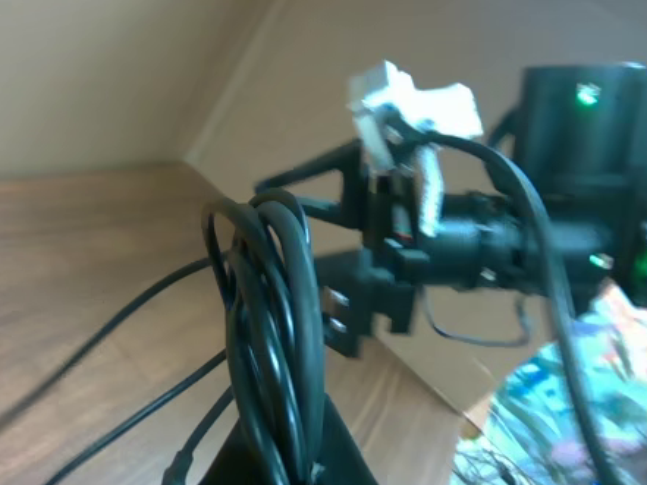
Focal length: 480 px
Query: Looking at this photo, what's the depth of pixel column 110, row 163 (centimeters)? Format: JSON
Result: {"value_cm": 85.5}
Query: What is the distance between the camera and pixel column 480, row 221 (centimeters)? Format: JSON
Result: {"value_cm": 26.6}
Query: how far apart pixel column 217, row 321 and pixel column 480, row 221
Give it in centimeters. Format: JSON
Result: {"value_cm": 53.5}
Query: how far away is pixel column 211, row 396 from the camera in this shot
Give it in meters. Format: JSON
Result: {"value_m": 0.606}
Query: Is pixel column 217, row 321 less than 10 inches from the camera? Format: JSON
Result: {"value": false}
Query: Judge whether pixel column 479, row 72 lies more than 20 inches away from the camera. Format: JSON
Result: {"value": true}
